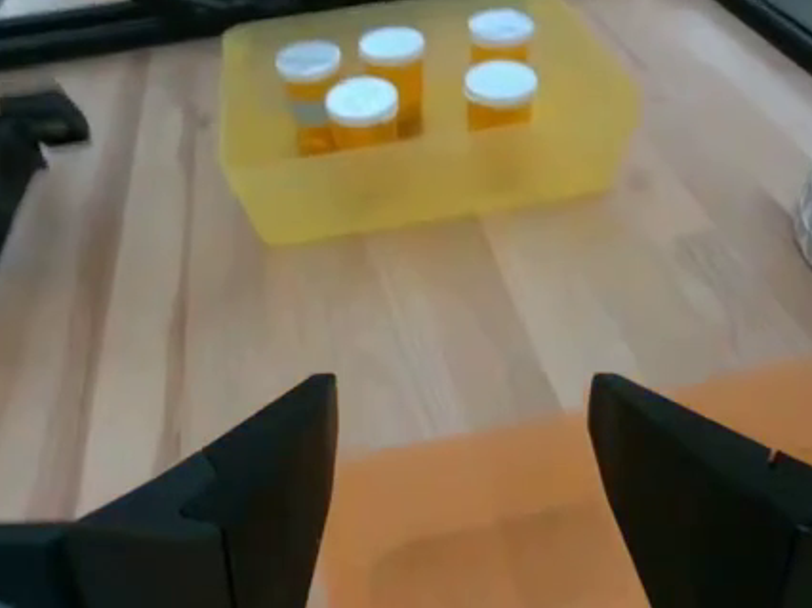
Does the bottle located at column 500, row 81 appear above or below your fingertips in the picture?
In the picture, the bottle located at column 500, row 81 is above the fingertips.

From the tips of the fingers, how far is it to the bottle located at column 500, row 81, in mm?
I estimate 315 mm.

